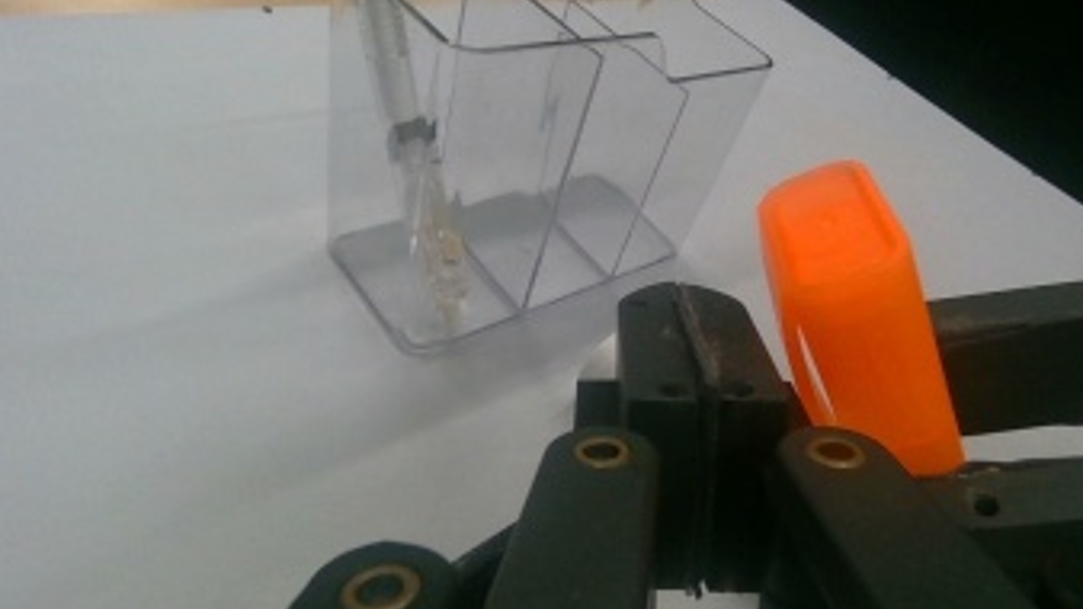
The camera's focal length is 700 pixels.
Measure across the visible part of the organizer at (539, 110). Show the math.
Actual span: about 13.2 cm
Opposite edges: (331, 150), (728, 150)
Apparent span = 728 - 331 = 397 px
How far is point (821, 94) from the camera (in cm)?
45.3
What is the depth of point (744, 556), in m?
0.083
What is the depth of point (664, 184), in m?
0.238
